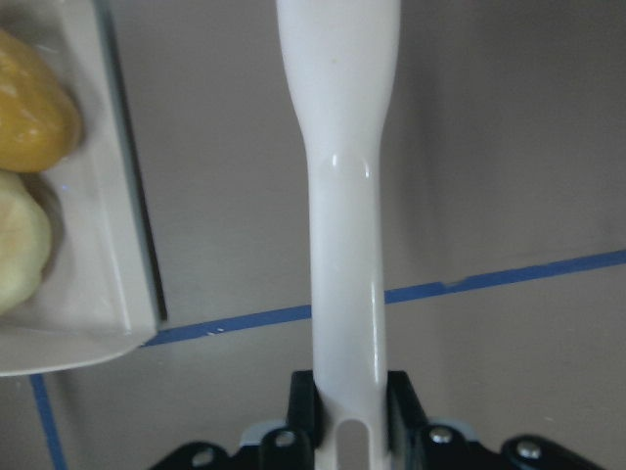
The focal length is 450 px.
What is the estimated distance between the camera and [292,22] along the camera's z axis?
143mm

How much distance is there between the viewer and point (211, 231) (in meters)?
0.307

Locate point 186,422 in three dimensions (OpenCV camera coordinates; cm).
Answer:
(-9.3, 13.5, 32.9)

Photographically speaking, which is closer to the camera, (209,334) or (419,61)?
(419,61)

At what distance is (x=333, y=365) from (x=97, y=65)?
0.255 m

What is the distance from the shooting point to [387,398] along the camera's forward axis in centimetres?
14.8

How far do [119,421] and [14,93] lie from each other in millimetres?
228

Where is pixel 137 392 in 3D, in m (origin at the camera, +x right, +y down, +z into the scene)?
(-0.127, 0.111, 0.325)

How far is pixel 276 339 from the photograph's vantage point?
0.320 metres

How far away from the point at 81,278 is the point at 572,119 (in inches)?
13.66

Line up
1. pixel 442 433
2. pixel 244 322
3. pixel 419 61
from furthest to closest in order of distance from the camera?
pixel 244 322 > pixel 419 61 > pixel 442 433

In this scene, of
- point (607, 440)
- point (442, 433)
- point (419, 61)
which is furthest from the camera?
point (607, 440)

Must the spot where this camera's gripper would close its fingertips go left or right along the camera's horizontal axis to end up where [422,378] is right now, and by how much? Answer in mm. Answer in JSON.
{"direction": "right", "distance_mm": 65}

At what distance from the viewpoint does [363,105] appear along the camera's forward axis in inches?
5.54

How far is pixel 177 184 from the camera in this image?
302mm

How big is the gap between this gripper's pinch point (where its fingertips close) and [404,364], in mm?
176

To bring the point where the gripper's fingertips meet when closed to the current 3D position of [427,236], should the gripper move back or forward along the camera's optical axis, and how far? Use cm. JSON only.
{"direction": "forward", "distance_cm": 15.1}

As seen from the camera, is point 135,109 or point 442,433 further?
point 135,109

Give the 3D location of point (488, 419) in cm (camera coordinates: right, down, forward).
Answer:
(12.8, 13.5, 33.4)

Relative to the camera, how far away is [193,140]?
29.7 centimetres

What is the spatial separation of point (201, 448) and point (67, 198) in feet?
0.816

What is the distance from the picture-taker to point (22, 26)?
0.283 m

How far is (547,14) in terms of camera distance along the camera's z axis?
0.290 m

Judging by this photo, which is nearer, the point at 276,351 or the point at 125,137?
the point at 125,137

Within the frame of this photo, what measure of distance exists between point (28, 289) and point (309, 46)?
0.260 meters

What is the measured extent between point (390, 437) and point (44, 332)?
10.52 inches

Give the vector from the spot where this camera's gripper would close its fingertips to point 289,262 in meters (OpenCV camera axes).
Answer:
(-0.029, -0.040, 0.151)
